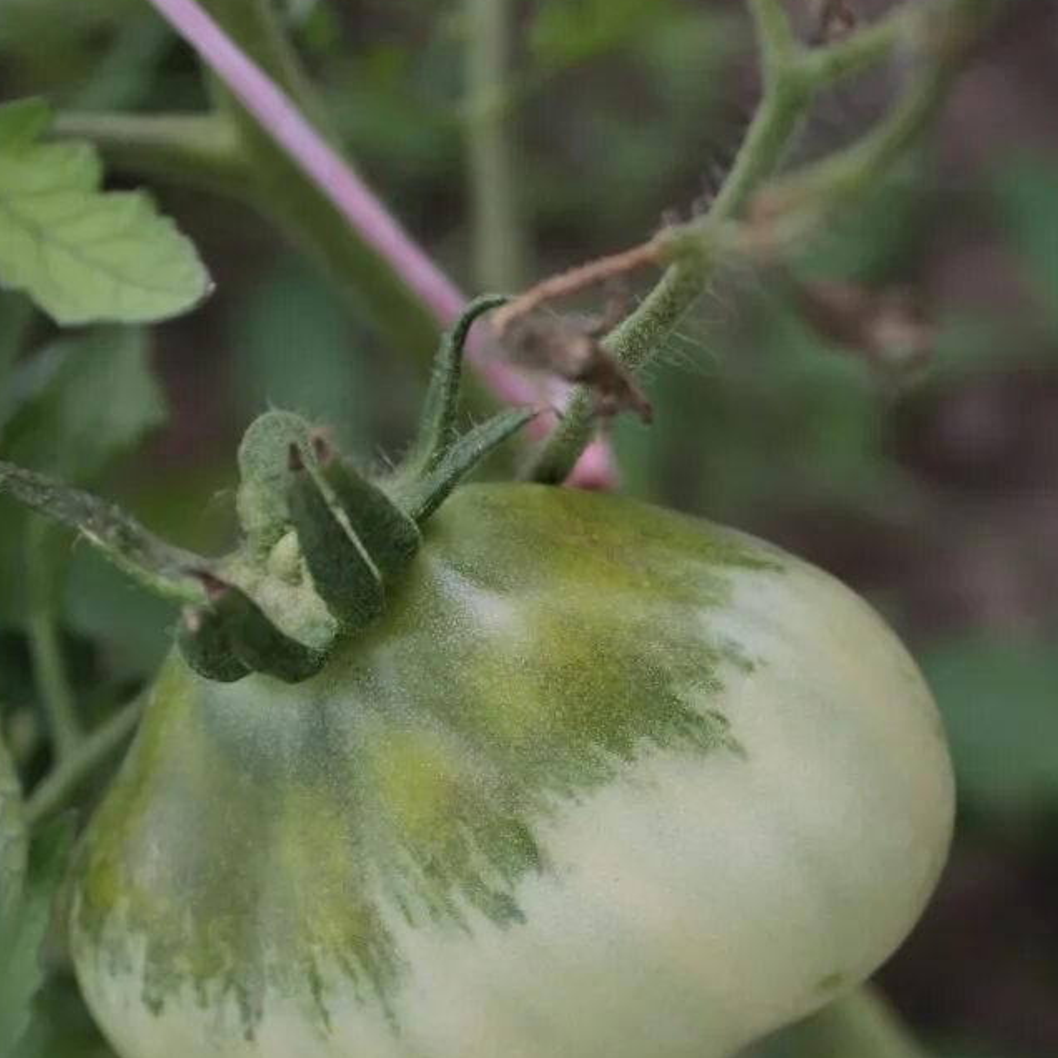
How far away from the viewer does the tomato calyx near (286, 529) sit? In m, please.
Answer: 0.269 m.
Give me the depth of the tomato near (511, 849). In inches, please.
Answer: 10.5 in.
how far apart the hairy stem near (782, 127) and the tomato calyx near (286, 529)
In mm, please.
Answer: 64 mm.
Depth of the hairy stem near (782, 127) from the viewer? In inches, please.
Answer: 11.4 in.
